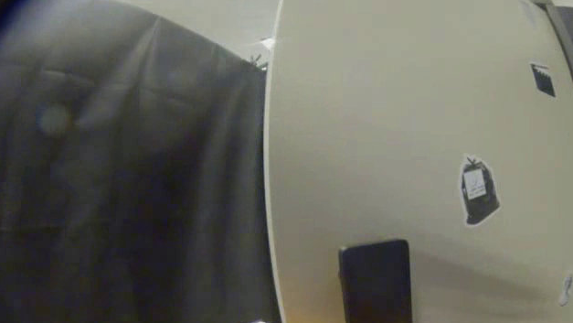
Q1. Distance to the point at (208, 70) exceeds distance to the point at (183, 237) by how much? (Unit: cm) Return JSON.
A1. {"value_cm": 17.9}

Q2. Distance to the point at (215, 129) exceeds distance to the point at (206, 264) by how much? (Unit: cm) Return JSON.
A2. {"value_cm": 15.0}

Q3. Distance to the point at (243, 72) exceeds distance to the point at (161, 169) by how much? (Unit: cm) Return JSON.
A3. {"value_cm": 32.7}

Q4. what is distance of the point at (218, 108) to the camera
(Unit: cm) Return JSON.
A4. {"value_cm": 103.6}

Q5. need distance the point at (215, 129) to the point at (218, 108)
(Unit: cm) Return JSON.
A5. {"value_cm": 9.2}

